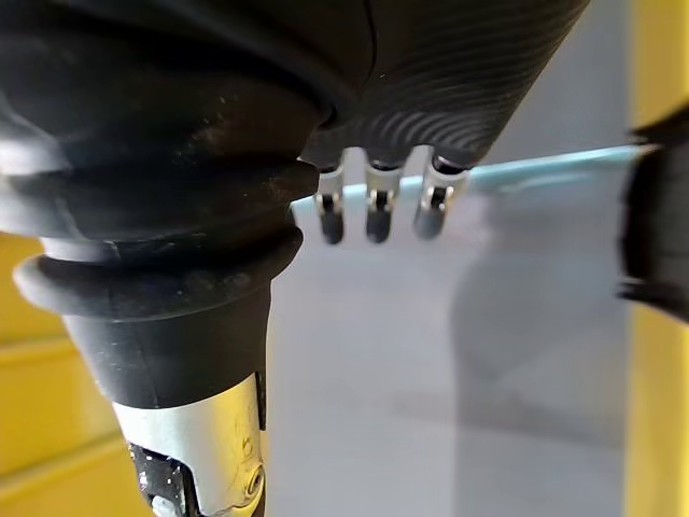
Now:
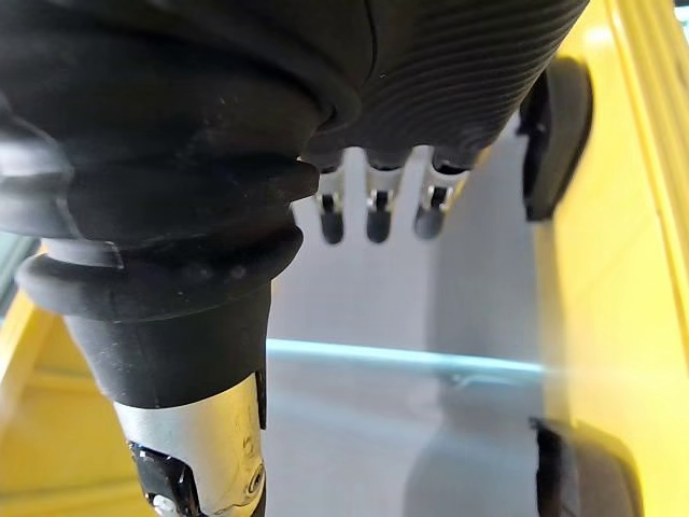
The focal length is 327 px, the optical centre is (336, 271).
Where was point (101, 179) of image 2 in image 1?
on the gripper
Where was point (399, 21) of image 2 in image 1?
on the gripper
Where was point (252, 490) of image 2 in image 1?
on the gripper
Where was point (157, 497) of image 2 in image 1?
on the gripper
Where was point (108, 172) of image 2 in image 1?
on the gripper
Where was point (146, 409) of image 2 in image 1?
on the gripper
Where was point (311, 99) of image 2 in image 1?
on the gripper
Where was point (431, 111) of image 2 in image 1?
on the gripper
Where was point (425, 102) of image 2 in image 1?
on the gripper
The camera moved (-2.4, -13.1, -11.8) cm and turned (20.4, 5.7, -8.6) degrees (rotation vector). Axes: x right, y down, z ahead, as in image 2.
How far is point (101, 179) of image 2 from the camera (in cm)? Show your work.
Same point in image 1: it moves with the camera, so can't triangulate
Estimated depth ~ 4.8 cm
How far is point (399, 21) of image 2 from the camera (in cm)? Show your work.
Same point in image 1: it moves with the camera, so can't triangulate
Estimated depth ~ 5.9 cm
